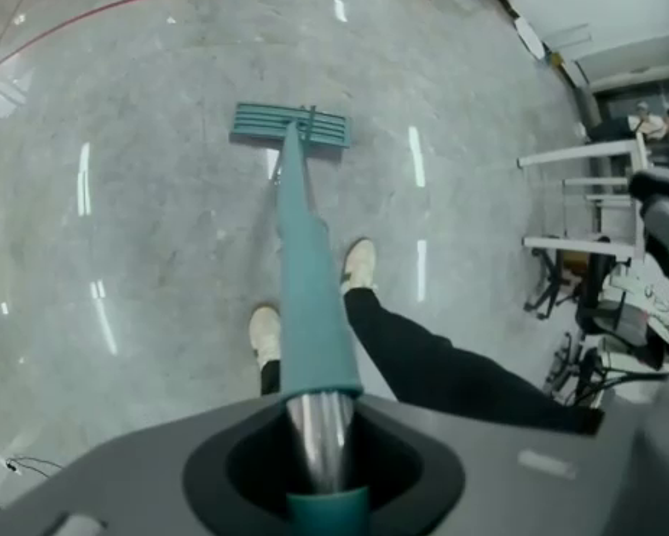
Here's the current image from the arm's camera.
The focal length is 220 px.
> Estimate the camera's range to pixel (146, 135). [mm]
436
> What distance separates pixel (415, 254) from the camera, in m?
0.813
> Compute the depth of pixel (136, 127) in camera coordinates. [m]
0.419
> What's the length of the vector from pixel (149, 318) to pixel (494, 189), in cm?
155.8
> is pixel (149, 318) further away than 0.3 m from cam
yes
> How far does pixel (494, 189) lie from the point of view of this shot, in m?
0.991
